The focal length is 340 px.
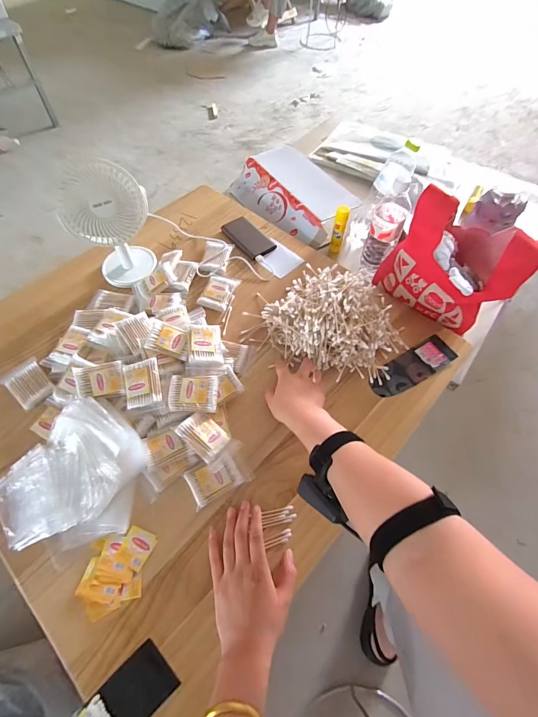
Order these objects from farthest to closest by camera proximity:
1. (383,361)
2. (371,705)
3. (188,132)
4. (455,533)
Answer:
(188,132) > (371,705) > (383,361) > (455,533)

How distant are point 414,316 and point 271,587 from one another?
540 mm

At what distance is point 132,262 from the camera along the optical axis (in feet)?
2.356

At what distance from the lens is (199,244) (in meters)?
0.784

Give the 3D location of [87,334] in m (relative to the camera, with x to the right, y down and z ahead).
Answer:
(-0.327, -0.043, 0.609)

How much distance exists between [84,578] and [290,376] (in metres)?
0.394

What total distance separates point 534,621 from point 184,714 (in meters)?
0.399

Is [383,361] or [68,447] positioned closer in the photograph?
[68,447]

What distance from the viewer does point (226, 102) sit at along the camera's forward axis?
2191 mm

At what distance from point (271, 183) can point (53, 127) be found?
74.43 inches

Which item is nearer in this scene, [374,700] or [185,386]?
[185,386]

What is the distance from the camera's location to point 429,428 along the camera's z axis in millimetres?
1233

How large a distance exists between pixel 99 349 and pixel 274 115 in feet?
6.977

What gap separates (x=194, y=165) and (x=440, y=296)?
1.679 meters

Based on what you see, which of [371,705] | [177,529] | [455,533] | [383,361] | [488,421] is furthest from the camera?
[488,421]

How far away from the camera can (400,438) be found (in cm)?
56.0

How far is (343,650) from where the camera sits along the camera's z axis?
0.794 m

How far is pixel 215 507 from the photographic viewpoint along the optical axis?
49.7 cm

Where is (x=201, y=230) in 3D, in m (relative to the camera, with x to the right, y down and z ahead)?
(-0.162, -0.308, 0.812)

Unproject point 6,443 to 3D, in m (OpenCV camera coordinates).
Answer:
(-0.415, 0.134, 0.535)

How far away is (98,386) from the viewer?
538 mm

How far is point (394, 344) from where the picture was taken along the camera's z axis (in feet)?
2.024
